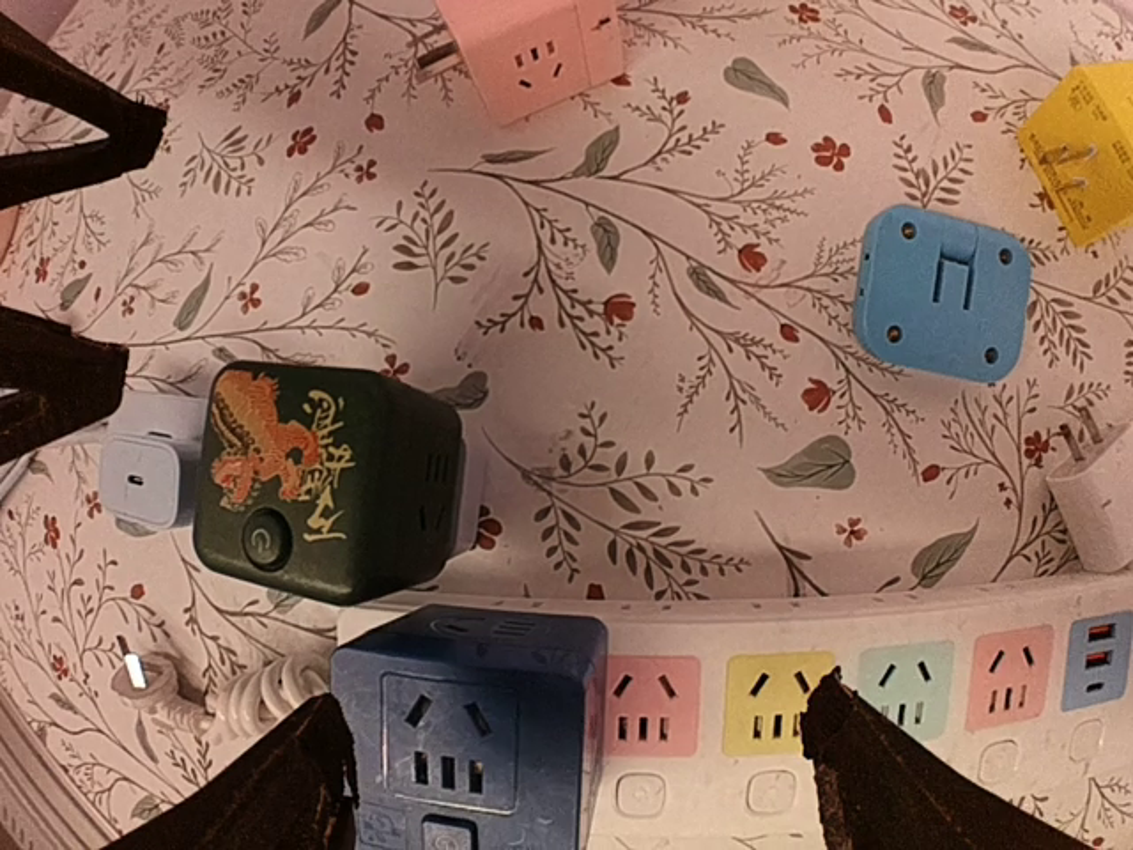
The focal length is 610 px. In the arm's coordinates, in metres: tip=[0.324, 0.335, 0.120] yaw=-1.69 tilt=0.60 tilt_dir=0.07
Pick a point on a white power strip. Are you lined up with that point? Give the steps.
White power strip: at (710, 797)
Spot straight below the gripper: (590, 692)
Offset right in the picture ~ 0.031 m
Offset up in the picture ~ -0.056 m
Picture right, in the arm's axes = (cos(yaw), sin(yaw)) = (cos(-1.69), sin(-1.69)) = (-0.119, -0.993)
Picture up, in the arm's axes = (-sin(yaw), cos(yaw)) = (0.993, -0.119)
Move = offset right * picture right + offset up * picture up = 0.031 * (-0.119, -0.993) + (-0.056) * (0.993, -0.119) = (-0.059, -0.024) m
Target = tip + move = (0.324, 0.335) + (-0.059, -0.024) = (0.265, 0.311) m
Length of the move = sqrt((-0.059)**2 + (-0.024)**2) = 0.064 m
Lined up (within 0.02 m)? 0.064 >= 0.02, so no
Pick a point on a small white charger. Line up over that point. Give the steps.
Small white charger: at (1091, 486)
Spot straight below the gripper: (590, 692)
Offset right in the picture ~ 0.176 m
Offset up in the picture ~ 0.034 m
Picture right, in the arm's axes = (cos(yaw), sin(yaw)) = (cos(-1.69), sin(-1.69)) = (-0.119, -0.993)
Picture up, in the arm's axes = (-sin(yaw), cos(yaw)) = (0.993, -0.119)
Move = offset right * picture right + offset up * picture up = 0.176 * (-0.119, -0.993) + 0.034 * (0.993, -0.119) = (0.013, -0.179) m
Target = tip + move = (0.324, 0.335) + (0.013, -0.179) = (0.337, 0.156) m
Length of the move = sqrt(0.013**2 + (-0.179)**2) = 0.179 m
Lined up before the move (within 0.02 m)? 0.179 >= 0.02, so no
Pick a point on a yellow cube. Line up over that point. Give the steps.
Yellow cube: at (1064, 158)
Spot straight below the gripper: (590, 692)
Offset right in the picture ~ 0.199 m
Offset up in the picture ~ 0.166 m
Picture right, in the arm's axes = (cos(yaw), sin(yaw)) = (cos(-1.69), sin(-1.69)) = (-0.119, -0.993)
Picture up, in the arm's axes = (-sin(yaw), cos(yaw)) = (0.993, -0.119)
Move = offset right * picture right + offset up * picture up = 0.199 * (-0.119, -0.993) + 0.166 * (0.993, -0.119) = (0.141, -0.217) m
Target = tip + move = (0.324, 0.335) + (0.141, -0.217) = (0.465, 0.118) m
Length of the move = sqrt(0.141**2 + (-0.217)**2) = 0.259 m
Lined up before the move (within 0.02 m)? 0.259 >= 0.02, so no
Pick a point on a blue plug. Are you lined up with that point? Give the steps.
Blue plug: at (942, 278)
Spot straight below the gripper: (590, 692)
Offset right in the picture ~ 0.119 m
Offset up in the picture ~ 0.109 m
Picture right, in the arm's axes = (cos(yaw), sin(yaw)) = (cos(-1.69), sin(-1.69)) = (-0.119, -0.993)
Picture up, in the arm's axes = (-sin(yaw), cos(yaw)) = (0.993, -0.119)
Move = offset right * picture right + offset up * picture up = 0.119 * (-0.119, -0.993) + 0.109 * (0.993, -0.119) = (0.094, -0.131) m
Target = tip + move = (0.324, 0.335) + (0.094, -0.131) = (0.418, 0.204) m
Length of the move = sqrt(0.094**2 + (-0.131)**2) = 0.161 m
Lined up (within 0.02 m)? 0.161 >= 0.02, so no
